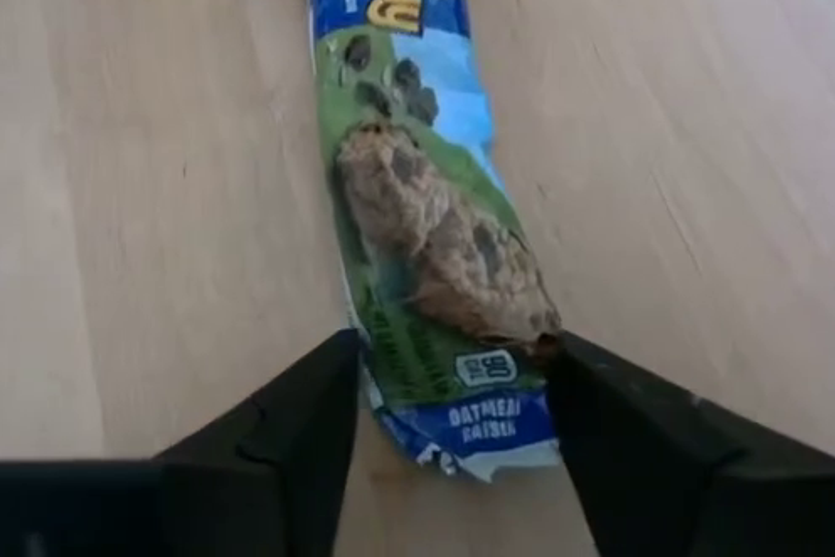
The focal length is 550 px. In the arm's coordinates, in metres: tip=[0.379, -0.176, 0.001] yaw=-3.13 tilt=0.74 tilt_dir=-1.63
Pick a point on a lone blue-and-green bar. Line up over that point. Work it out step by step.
Lone blue-and-green bar: pixel (425, 204)
Where the gripper would land: (452, 349)
Error right in the image ≈ -0.008 m
Error up in the image ≈ 0.022 m
Image right, in the arm's axes = (cos(yaw), sin(yaw)) = (cos(-3.13), sin(-3.13)) = (-1.000, -0.012)
Image up, in the arm's axes = (-sin(yaw), cos(yaw)) = (0.012, -1.000)
Move = error right × image right + error up × image up = -0.008 × (-1.000, -0.012) + 0.022 × (0.012, -1.000) = (0.008, -0.022) m
Goal = tip + move = (0.379, -0.176) + (0.008, -0.022) = (0.387, -0.198) m
Distance to move = √(0.008² + (-0.022)²) = 0.023 m
Lined up to begin with (within 0.02 m)? 0.023 ≥ 0.02, so no
